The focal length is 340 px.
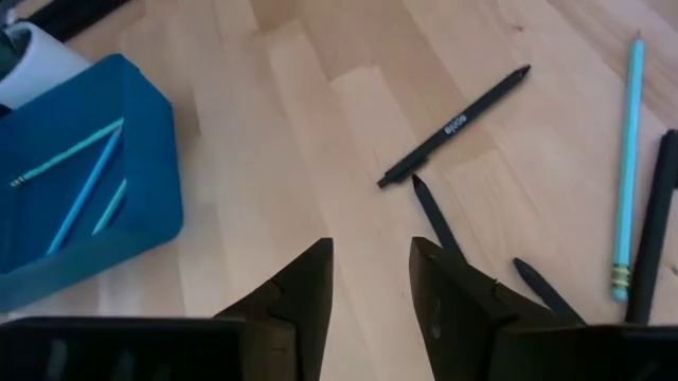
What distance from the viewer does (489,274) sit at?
224 millimetres

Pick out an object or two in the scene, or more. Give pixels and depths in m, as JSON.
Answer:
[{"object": "black pen", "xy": [456, 127], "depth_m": 0.256}, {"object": "teal pencil", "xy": [627, 170], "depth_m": 0.213}]

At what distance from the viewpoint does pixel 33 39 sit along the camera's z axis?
0.378 meters

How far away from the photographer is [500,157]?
24.6 centimetres

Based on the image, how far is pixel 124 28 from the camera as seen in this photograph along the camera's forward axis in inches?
18.27

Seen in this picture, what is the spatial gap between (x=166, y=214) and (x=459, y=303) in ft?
0.942

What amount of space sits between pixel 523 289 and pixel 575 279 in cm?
3.0

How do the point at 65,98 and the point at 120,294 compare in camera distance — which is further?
the point at 65,98

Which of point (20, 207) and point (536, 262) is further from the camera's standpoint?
point (20, 207)

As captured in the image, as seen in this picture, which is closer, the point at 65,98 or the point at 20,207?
the point at 65,98

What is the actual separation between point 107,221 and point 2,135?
0.152 meters

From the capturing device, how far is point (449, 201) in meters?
0.247

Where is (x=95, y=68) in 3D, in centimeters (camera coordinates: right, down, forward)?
(-24.1, -12.3, 33.2)

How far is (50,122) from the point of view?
367 mm

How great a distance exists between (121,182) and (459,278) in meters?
0.390

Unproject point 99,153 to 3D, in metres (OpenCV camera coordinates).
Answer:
(-0.278, -0.046, 0.389)

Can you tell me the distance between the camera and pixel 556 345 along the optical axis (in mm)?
44

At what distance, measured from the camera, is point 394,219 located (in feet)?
0.840
